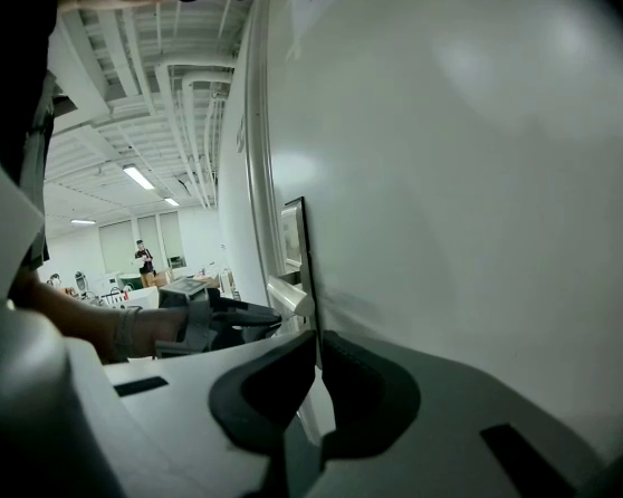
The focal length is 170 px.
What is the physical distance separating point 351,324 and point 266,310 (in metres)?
0.135

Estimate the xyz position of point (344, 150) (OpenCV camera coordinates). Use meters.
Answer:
(0.032, -0.100, 0.155)

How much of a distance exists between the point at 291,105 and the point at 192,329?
0.365 metres

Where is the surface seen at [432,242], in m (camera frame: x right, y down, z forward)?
(0.083, -0.004, 0.100)

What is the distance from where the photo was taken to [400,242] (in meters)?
0.124

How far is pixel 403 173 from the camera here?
0.357 ft

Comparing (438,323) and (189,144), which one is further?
(189,144)

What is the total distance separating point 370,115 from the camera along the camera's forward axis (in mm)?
119

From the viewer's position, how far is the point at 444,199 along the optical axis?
8.7 centimetres

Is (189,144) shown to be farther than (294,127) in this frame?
Yes

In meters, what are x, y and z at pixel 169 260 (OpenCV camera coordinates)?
(-4.186, 0.338, 4.199)

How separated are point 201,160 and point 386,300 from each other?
286.7 centimetres

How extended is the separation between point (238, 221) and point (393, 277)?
0.954 meters

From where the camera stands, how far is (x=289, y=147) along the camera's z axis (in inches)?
10.17

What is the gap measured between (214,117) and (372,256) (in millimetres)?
2049

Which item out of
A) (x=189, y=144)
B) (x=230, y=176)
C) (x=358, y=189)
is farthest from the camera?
(x=189, y=144)

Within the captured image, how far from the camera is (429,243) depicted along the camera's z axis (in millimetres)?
102

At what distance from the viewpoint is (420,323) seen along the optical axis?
0.116 metres

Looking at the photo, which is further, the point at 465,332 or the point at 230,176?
the point at 230,176

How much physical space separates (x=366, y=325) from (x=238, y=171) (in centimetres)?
81.5

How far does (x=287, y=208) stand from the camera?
0.927 ft

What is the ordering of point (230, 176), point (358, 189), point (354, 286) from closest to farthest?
1. point (358, 189)
2. point (354, 286)
3. point (230, 176)

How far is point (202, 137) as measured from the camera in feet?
5.345
